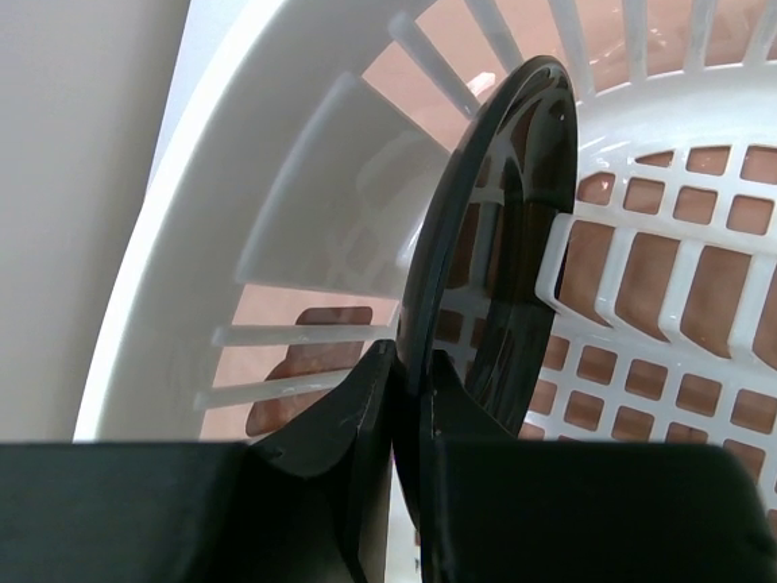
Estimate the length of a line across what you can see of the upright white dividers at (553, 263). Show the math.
Actual size ≈ 3.7 cm
Edge pixels: (549, 306), (558, 213)
Size in pixels = √((558 − 549)² + (306 − 213)²) = 93 px
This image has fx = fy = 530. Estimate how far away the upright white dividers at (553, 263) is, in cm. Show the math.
Distance = focal length × actual size ÷ size in pixels = 530 × 3.7 ÷ 93 = 21.1 cm
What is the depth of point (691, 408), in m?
0.227
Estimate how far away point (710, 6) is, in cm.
19.2
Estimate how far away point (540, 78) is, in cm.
13.8
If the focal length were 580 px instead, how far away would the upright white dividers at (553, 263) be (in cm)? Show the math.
Distance = focal length × actual size ÷ size in pixels = 580 × 3.7 ÷ 93 = 23.1 cm
